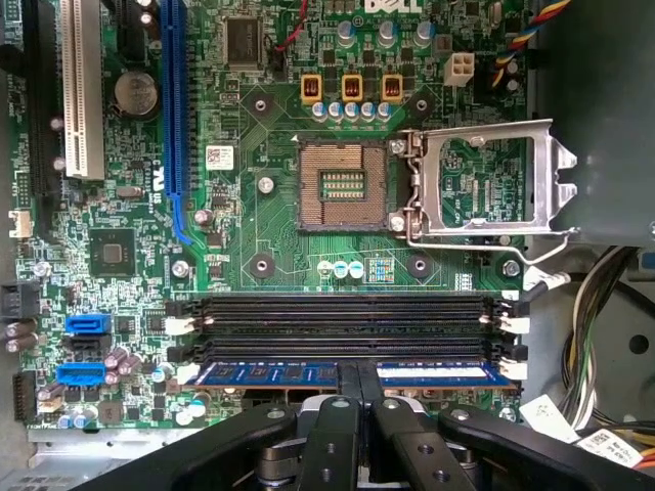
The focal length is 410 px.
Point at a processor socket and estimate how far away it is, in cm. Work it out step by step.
Pixel: (343, 184)
Edges: (342, 142), (342, 230)
Size in the image = 230 − 142 = 88 px
Actual size ≈ 4.1 cm
Distance = focal length × actual size ÷ size in the image = 410 × 4.1 ÷ 88 = 19.1 cm
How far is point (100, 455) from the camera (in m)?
0.207
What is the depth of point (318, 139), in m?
0.189
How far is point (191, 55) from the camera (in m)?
0.189
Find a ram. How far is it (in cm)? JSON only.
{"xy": [315, 373], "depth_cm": 18.1}
